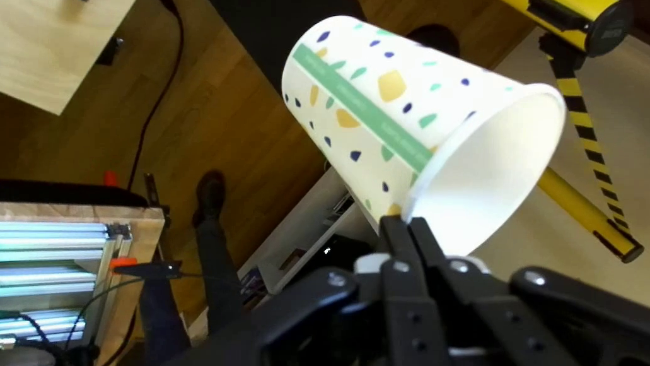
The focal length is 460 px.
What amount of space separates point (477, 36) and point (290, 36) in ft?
2.72

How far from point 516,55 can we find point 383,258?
208.6cm

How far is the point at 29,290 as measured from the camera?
2.182 feet

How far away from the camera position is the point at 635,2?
4.903 ft

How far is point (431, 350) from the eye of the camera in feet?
0.28

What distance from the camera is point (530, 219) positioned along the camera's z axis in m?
1.69

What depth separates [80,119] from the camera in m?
1.38

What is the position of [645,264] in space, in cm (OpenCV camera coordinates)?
(99.6, 25.3, 143.9)

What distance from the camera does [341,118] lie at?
0.619 ft

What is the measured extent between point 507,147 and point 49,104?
58.5 cm

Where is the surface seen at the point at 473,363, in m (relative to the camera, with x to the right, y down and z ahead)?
(0.029, 0.036, 0.092)

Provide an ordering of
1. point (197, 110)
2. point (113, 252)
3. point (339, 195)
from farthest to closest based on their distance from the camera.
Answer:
point (339, 195) → point (197, 110) → point (113, 252)

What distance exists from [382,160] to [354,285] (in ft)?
0.20

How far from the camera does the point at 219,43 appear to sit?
4.701ft

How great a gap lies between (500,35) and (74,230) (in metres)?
1.82

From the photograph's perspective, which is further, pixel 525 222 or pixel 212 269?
pixel 525 222

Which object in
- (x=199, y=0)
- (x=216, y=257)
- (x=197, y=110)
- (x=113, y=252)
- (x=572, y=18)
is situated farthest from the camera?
(x=197, y=110)

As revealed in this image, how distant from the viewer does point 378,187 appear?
6.71 inches

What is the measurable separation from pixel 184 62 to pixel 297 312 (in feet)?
4.71

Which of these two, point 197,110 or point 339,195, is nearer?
point 197,110

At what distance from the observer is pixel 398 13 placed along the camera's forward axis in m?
1.64

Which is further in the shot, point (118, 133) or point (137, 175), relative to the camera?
point (137, 175)

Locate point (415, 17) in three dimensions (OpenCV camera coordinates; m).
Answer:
(0.330, -0.603, 1.688)
